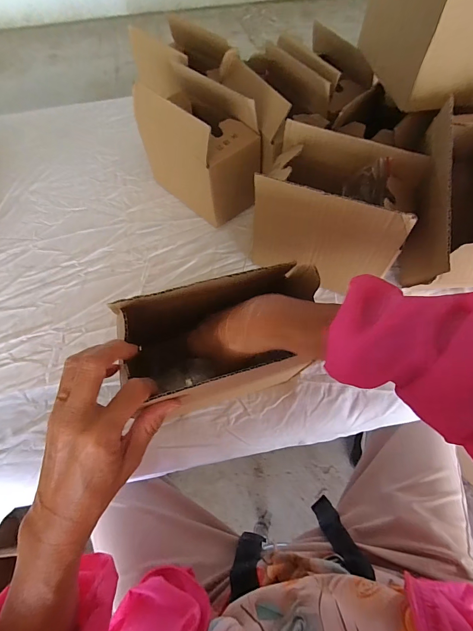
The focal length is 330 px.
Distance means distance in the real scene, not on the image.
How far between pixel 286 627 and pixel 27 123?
3.050 feet

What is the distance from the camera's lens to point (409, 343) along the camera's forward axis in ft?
0.658

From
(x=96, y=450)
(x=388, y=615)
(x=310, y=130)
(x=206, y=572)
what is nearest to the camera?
(x=96, y=450)

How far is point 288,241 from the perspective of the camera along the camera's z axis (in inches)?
16.30

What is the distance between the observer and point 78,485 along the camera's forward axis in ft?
0.710

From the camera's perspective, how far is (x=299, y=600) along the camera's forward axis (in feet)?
0.879

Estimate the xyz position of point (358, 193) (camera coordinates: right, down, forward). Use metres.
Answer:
(0.150, -0.150, 0.402)

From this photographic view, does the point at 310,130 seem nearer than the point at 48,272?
Yes

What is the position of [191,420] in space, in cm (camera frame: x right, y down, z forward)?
(-5.4, 12.6, 39.1)

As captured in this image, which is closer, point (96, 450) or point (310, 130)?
point (96, 450)

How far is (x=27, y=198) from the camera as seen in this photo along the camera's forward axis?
59.3 cm

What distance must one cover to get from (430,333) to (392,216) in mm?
167

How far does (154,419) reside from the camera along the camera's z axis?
24.3cm

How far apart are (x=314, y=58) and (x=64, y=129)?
0.524 metres

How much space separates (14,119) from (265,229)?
0.676 metres

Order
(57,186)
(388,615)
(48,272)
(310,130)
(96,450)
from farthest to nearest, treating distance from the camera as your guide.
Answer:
(57,186)
(48,272)
(310,130)
(388,615)
(96,450)

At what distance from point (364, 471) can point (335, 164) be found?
0.446 meters

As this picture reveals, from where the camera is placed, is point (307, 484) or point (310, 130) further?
point (307, 484)

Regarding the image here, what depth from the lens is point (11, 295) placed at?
0.491 meters

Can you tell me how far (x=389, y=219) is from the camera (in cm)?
32.4

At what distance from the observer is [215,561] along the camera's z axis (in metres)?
0.450

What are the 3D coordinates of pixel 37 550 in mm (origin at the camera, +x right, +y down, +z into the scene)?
(-135, 159, 221)

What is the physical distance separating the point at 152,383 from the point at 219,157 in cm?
32.2
